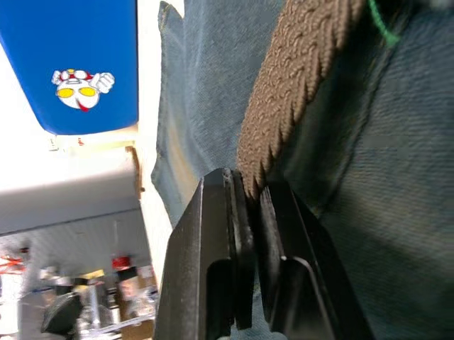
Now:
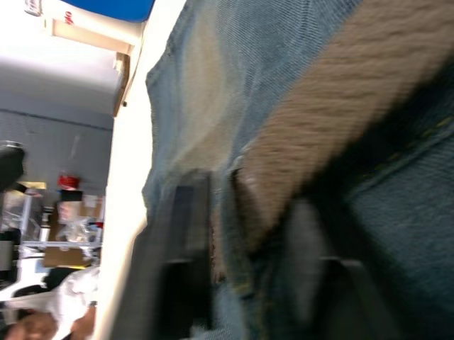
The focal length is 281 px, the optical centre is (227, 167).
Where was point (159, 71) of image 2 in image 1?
[159, 171]
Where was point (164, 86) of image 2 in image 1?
[165, 181]
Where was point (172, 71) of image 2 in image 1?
[166, 170]
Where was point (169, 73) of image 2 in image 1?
[165, 171]
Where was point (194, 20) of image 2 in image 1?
[167, 132]
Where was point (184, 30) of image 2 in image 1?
[163, 138]
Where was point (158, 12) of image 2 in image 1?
[144, 116]
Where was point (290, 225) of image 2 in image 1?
on the gripper
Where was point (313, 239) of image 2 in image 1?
on the gripper
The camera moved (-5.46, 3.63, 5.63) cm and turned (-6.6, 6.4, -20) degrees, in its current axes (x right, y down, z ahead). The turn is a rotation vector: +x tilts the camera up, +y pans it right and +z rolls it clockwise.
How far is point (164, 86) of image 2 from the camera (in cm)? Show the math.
Same point in image 1: (165, 181)
Lens distortion: small
Without the rotation = (165, 181) rotated by (6.6, -6.4, 20) degrees = (136, 121)
Parallax in y = 121 - 86 = 35 px
Pixels from centre = 121 - 167 = -46 px
Depth = (focal length * move down - pixels from centre * move ahead) / parallax = (281 * 3.63 - (-46) * 5.63) / 35 = (1020.03 - (-258.98)) / 35 = 1279.01 / 35 = 36.5 cm
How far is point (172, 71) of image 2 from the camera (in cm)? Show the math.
Same point in image 1: (166, 170)
Lens distortion: small
Without the rotation = (166, 170) rotated by (6.6, -6.4, 20) degrees = (141, 110)
Parallax in y = 110 - 71 = 39 px
Pixels from centre = 110 - 167 = -57 px
Depth = (focal length * move down - pixels from centre * move ahead) / parallax = (281 * 3.63 - (-57) * 5.63) / 39 = (1020.03 - (-320.91)) / 39 = 1340.94 / 39 = 34.4 cm
